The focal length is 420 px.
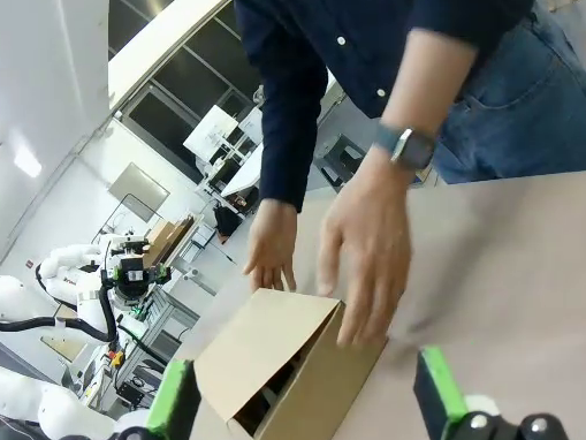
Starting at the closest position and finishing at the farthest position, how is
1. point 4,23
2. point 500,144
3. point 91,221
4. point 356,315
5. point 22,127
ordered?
point 356,315
point 500,144
point 4,23
point 22,127
point 91,221

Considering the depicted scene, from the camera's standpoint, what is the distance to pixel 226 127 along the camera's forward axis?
512.0cm

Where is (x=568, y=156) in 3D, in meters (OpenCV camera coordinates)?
(0.400, -0.098, 0.509)

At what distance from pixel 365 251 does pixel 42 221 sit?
6226 millimetres

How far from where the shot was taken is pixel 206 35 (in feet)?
21.772

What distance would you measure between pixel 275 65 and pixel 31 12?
2.432m

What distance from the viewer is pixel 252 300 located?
656mm

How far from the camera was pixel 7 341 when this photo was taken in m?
4.693

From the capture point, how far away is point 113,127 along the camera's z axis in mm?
5910

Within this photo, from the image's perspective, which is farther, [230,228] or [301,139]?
[230,228]

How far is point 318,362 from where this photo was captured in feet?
1.396

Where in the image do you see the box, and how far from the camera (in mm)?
[287, 378], 448 mm

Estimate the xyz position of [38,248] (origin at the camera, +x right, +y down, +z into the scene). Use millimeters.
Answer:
(-3732, 371, 5296)

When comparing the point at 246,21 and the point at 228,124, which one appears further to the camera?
the point at 228,124

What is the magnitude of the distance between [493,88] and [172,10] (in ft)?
22.590

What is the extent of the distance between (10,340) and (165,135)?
3.896 m

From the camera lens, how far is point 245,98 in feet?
22.441

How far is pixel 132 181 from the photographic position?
596.1cm
